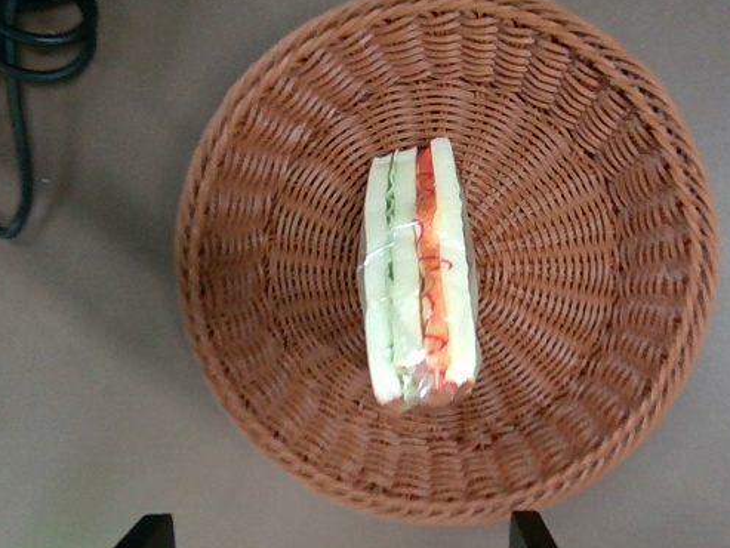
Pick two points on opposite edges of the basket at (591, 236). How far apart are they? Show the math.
Physical span ≈ 29.0 cm
Opposite edges: (185, 319), (708, 188)
Apparent span = √((708 − 185)² + (319 − 188)²) = 539 px
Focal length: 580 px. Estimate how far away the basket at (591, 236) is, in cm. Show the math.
Depth = focal length × physical span / apparent span = 580 × 29.0 / 539 = 31.2 cm
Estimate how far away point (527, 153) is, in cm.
33.3
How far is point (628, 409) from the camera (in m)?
0.32
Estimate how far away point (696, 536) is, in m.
0.39
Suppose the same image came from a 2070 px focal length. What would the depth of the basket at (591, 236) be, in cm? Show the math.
Depth = focal length × physical span / apparent span = 2070 × 29.0 / 539 = 111.4 cm
